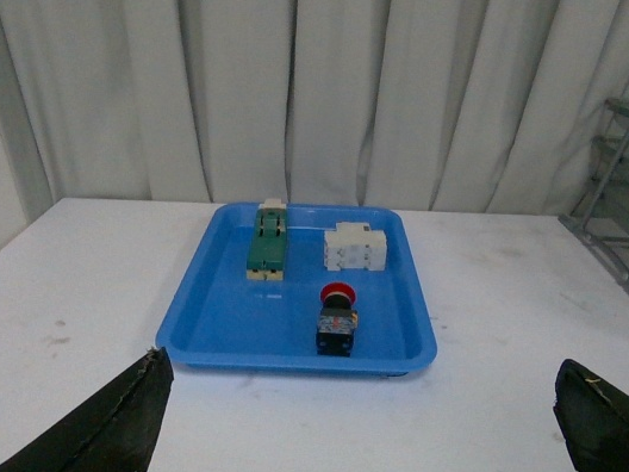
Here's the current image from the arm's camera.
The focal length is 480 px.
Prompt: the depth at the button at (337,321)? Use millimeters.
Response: 460 mm

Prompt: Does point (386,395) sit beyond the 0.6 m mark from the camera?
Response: no

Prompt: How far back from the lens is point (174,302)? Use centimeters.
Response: 48.8 cm

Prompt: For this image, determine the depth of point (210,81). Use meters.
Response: 0.638 m

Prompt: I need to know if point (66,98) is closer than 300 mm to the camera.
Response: no

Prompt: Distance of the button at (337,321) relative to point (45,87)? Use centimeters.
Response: 52.5 cm

